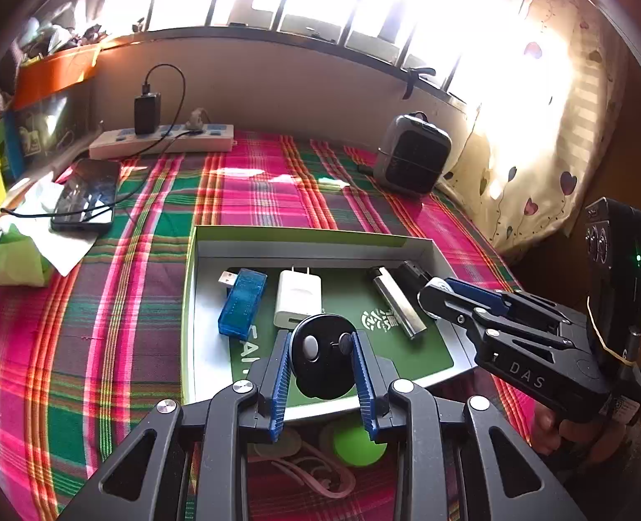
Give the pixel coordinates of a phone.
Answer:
[86,195]

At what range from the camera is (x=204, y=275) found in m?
0.19

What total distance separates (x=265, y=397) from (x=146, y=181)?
314 mm

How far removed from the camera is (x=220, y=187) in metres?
0.28

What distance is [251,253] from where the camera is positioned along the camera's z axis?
21.4cm

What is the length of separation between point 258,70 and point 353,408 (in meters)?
0.55

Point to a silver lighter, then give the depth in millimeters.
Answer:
(397, 307), 215 millimeters

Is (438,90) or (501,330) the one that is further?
(438,90)

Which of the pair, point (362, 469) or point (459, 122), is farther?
point (459, 122)

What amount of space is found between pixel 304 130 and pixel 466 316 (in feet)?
1.63

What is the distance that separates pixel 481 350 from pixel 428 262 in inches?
6.55

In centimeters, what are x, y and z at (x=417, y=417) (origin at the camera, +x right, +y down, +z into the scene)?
(2.8, 4.4, 5.9)

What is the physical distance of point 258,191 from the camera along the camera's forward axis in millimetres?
298

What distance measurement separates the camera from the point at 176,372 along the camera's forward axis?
5.29 inches

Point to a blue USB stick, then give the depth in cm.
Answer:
(242, 302), 16.8 cm

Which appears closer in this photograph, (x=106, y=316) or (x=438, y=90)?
(x=106, y=316)

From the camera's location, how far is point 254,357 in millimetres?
157

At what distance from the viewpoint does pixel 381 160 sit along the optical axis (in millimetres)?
390

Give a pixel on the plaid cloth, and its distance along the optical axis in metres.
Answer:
(113, 321), 0.138 metres

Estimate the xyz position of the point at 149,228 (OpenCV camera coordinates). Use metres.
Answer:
(-0.165, -0.033, 0.206)

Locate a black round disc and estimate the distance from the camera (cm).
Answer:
[322,355], 10.9 cm

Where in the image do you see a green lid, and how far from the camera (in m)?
[356, 444], 0.110 m

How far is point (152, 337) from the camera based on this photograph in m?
0.14
